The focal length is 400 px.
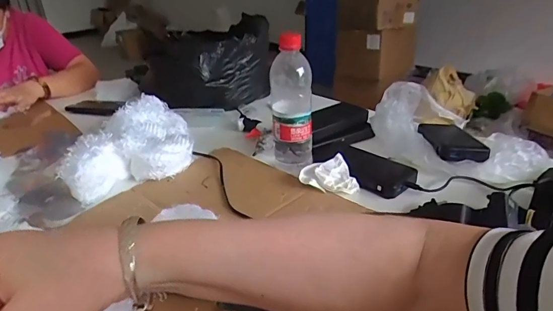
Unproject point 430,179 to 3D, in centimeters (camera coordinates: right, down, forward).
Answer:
(24.2, 3.8, 62.4)

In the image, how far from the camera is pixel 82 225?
568 mm

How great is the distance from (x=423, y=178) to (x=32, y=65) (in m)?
1.21

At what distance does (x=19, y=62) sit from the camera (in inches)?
47.91

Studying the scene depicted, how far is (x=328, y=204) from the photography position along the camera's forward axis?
0.57 meters

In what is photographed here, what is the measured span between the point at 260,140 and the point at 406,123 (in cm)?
25.9

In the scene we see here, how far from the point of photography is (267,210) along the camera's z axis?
0.59m

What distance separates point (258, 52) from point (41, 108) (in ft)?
2.04

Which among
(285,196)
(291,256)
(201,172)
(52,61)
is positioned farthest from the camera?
(52,61)

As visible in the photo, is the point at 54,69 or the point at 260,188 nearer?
the point at 260,188

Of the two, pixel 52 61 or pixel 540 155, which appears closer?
pixel 540 155

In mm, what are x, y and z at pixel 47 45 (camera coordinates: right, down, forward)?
(-717, -344, 1240)

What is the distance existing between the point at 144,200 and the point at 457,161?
0.48 m

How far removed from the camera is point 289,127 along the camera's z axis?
620 millimetres

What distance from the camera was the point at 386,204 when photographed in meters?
0.57

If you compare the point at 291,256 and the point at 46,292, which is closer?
the point at 46,292

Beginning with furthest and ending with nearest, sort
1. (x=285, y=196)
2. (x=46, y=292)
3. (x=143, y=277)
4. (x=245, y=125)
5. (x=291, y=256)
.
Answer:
(x=245, y=125)
(x=285, y=196)
(x=291, y=256)
(x=143, y=277)
(x=46, y=292)

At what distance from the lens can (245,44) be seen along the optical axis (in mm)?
899

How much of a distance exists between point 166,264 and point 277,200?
1.183 feet

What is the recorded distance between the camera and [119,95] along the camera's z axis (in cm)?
108.7

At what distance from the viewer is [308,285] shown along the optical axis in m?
0.26

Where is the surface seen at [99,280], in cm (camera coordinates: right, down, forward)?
(-9.8, 6.9, 22.1)

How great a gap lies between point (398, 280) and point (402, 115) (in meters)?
0.46
